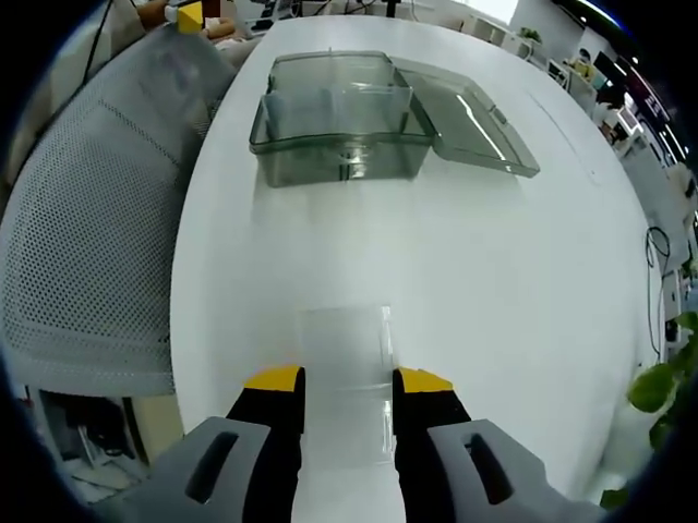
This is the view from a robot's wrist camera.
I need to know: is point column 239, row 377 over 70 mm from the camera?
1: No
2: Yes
2
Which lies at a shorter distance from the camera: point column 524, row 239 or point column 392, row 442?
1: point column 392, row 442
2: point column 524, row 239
1
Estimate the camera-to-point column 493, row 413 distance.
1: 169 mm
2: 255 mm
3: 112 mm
3
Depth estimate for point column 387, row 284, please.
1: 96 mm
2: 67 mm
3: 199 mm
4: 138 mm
4
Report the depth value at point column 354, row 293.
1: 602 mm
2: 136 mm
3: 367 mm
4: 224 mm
2
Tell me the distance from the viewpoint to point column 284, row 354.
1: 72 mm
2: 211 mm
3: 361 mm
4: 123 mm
4
